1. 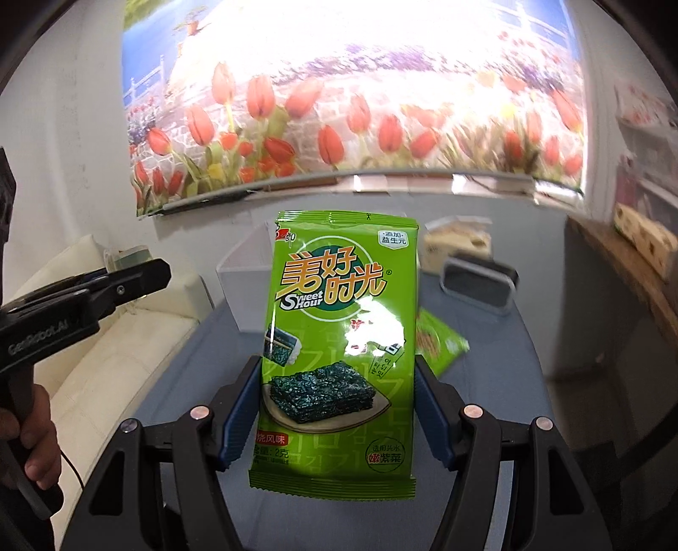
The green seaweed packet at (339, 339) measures 6.6 cm across.
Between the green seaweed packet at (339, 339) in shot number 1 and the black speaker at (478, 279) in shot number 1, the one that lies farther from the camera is the black speaker.
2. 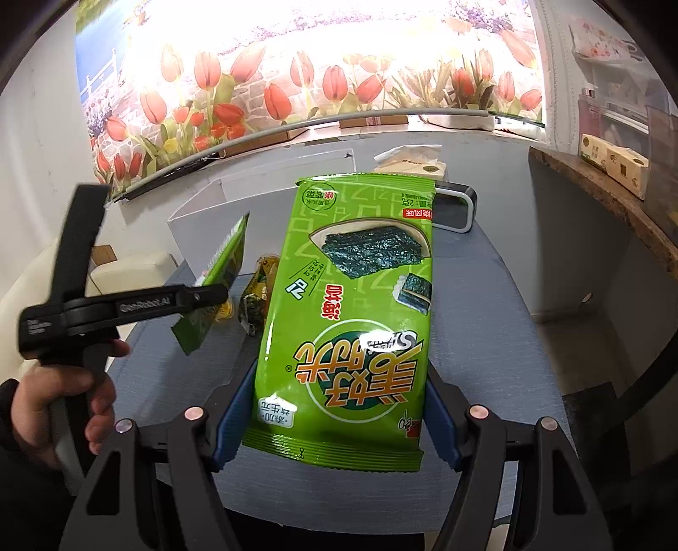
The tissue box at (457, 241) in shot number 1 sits 44.6 cm from the camera.
